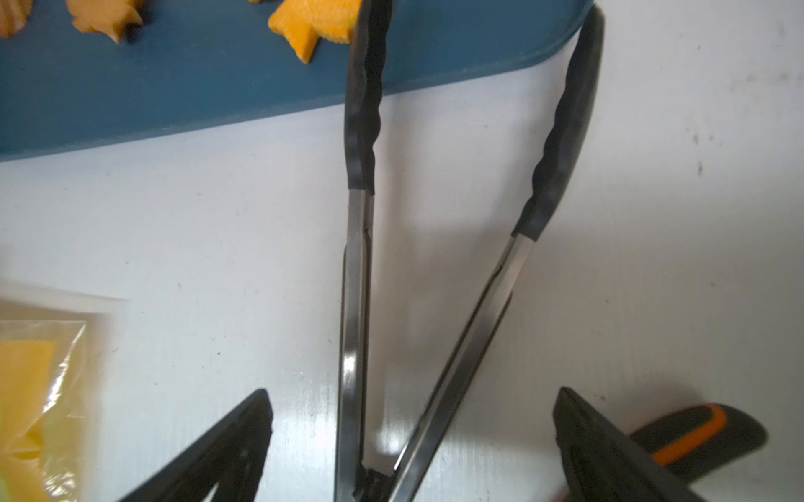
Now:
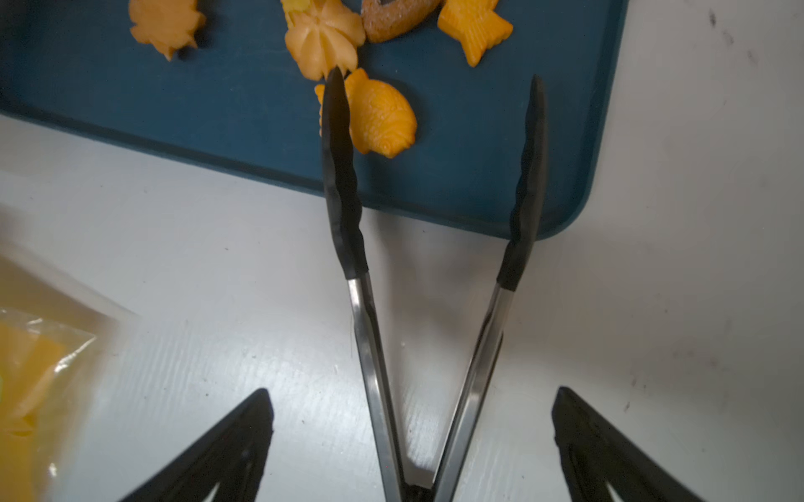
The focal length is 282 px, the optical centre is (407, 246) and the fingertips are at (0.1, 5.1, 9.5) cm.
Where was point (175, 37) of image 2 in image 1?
[116, 12]
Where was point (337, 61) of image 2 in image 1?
out of view
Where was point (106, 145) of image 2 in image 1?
[72, 152]
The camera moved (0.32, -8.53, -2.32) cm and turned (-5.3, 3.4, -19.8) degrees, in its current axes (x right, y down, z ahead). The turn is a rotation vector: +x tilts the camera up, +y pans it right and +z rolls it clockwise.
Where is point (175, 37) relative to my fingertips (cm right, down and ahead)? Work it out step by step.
In image 1: (116, 12)
Lens distortion: small
Corrected for the turn = (116, 12) rotated by (5.3, -3.4, 19.8) degrees = (166, -160)
Parallax in y = -160 - 37 = -197 px
Pixels from centre = -160 - 246 = -406 px
Depth = (focal length × move down - pixels from centre × move ahead) / parallax = (282 × (-8.53) - (-406) × (-2.32)) / (-197) = (-2405.46 - 941.92) / (-197) = -3347.38 / (-197) = 17.0 cm
Right of the camera ≈ -14.1 cm
Down from the camera ≈ -11.8 cm
From the fingertips = (right, down, depth) - fingertips = (-14.1, -11.8, 17.0) - (0.1, 5.1, 9.5) = (-14.2, -16.9, 7.5) cm
Between the fingers? no
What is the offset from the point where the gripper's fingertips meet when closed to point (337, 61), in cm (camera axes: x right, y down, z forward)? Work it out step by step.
In image 1: out of view, so can't triangulate
Depth ≈ 15.8 cm
Right of the camera ≈ -3.9 cm
Down from the camera ≈ -9.7 cm
From the fingertips = (right, down, depth) - fingertips = (-3.9, -9.7, 15.8) - (0.1, 5.1, 9.5) = (-4.0, -14.8, 6.3) cm
Between the fingers? no
